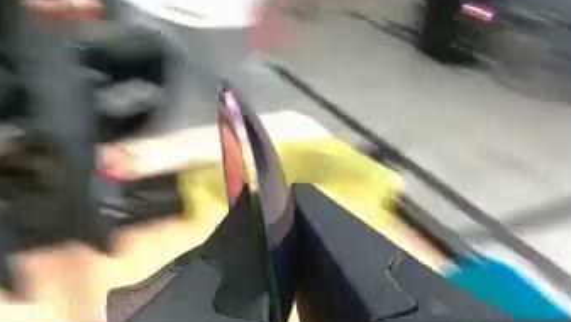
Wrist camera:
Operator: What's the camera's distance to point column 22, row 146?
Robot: 0.23 metres
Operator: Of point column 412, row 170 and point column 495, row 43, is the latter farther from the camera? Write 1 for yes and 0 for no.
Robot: 1
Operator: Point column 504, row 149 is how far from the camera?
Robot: 2.61 metres
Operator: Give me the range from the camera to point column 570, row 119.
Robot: 2.91 metres
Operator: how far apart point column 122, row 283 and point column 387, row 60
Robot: 3.28 metres
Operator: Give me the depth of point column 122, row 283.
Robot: 0.51 metres
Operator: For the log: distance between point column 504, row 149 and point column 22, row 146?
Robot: 2.62 metres
